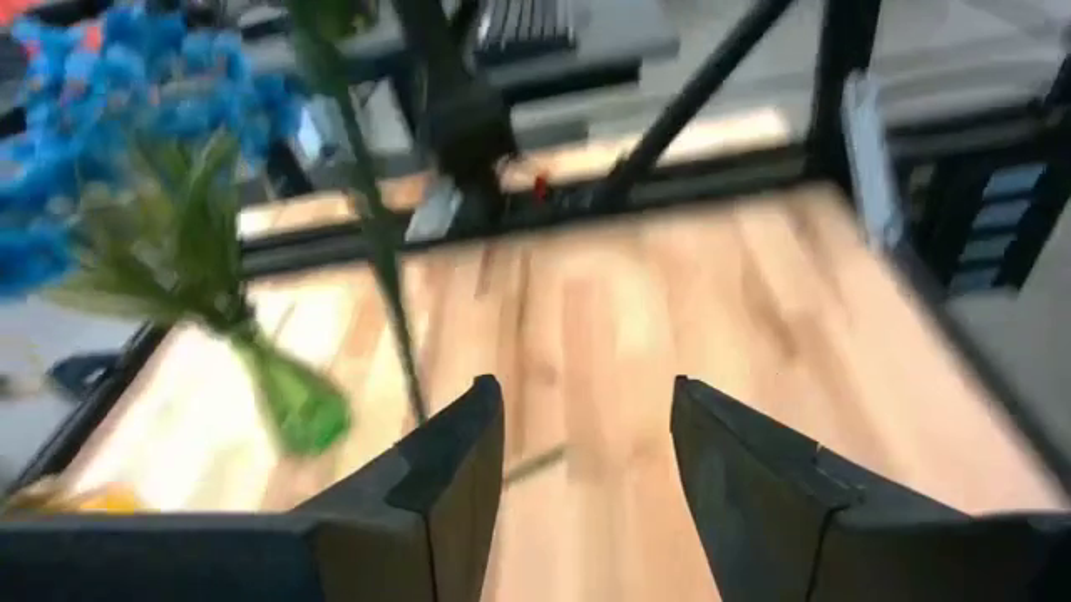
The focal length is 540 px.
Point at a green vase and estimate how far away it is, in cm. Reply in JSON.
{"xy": [303, 402], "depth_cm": 41.6}
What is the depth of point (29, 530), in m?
0.035
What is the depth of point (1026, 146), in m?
0.515
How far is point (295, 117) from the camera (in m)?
0.285
